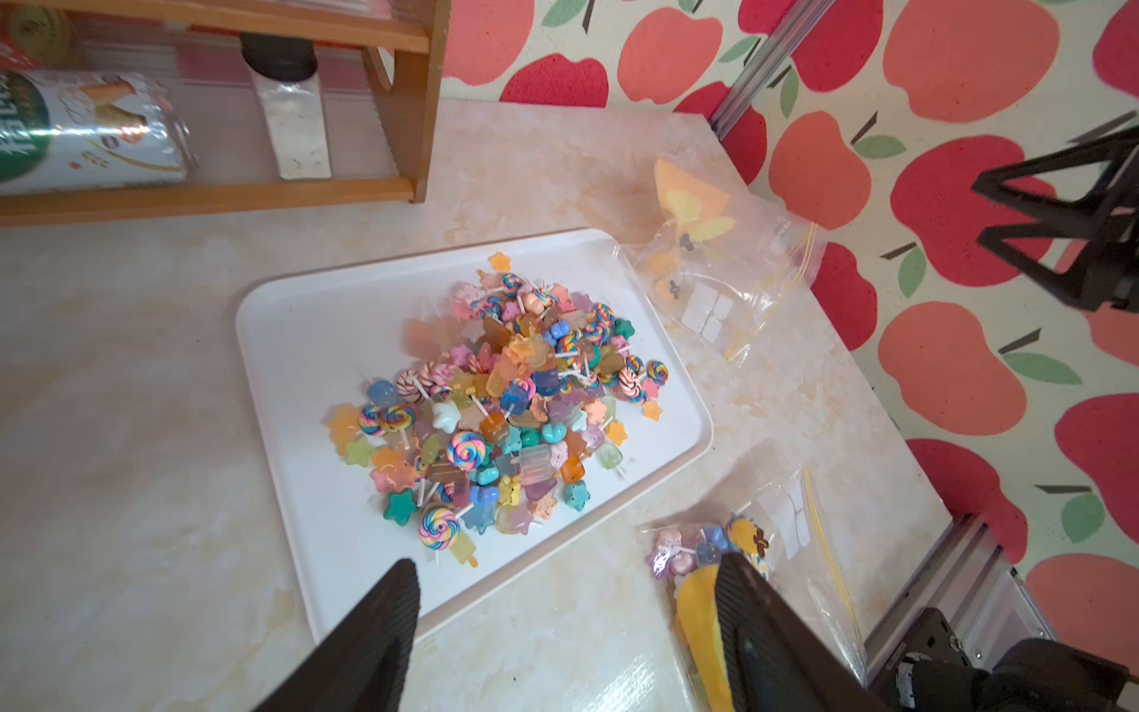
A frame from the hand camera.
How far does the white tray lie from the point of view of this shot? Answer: 32.0 centimeters
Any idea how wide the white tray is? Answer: 27.2 centimeters
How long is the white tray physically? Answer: 38.3 centimeters
